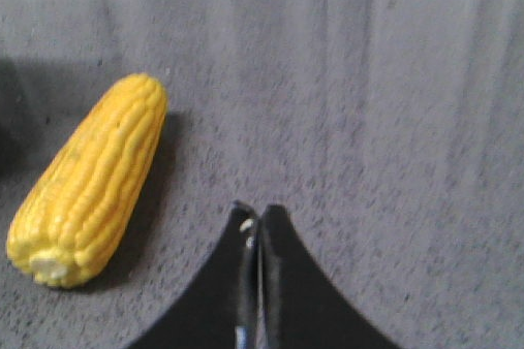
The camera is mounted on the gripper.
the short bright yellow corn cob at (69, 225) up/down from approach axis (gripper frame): down by 6 centimetres
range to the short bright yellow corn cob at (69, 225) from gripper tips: 14 centimetres
